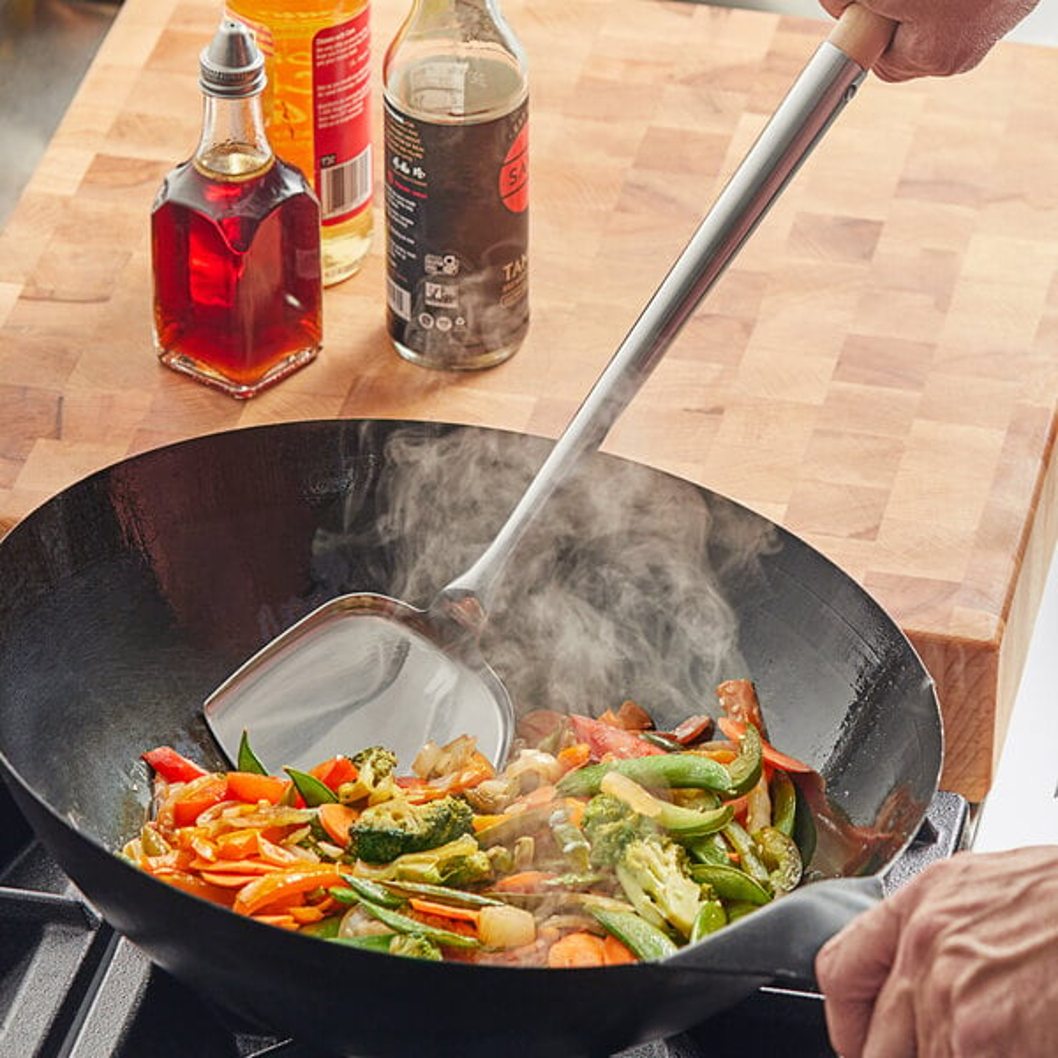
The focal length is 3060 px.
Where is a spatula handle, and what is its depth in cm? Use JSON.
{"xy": [688, 279], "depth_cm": 114.7}
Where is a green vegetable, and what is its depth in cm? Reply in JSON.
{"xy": [651, 774], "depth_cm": 113.2}
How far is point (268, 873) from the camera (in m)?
1.08
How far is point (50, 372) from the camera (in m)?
1.36
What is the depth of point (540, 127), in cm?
152.1
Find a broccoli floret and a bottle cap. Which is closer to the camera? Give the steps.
Broccoli floret: at (438, 864), depth ≈ 108.1 cm
Bottle cap: at (231, 64), depth ≈ 124.7 cm
Comparison: 108.1 < 124.7
Answer: broccoli floret
